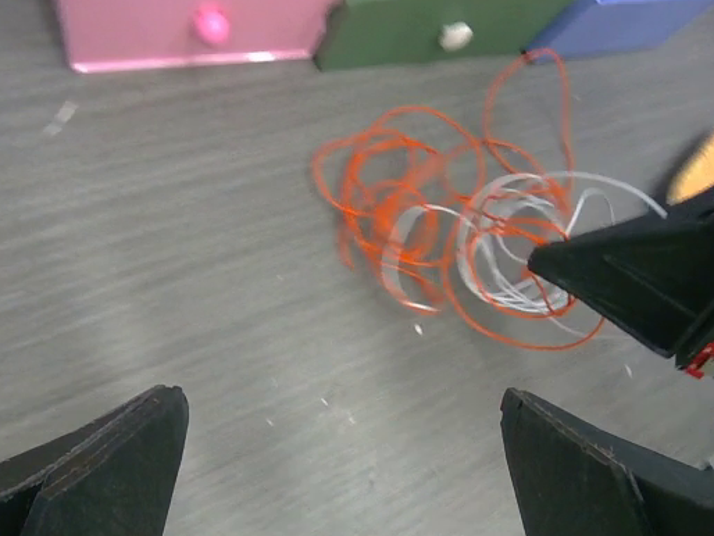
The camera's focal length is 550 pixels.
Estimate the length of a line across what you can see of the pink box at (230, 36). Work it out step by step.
True span ≈ 14.9 cm
Endpoints: (64, 36), (321, 36)
Span in pixels = 321 - 64 = 257 px
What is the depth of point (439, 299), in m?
0.37
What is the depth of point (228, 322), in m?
0.31
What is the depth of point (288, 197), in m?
0.34
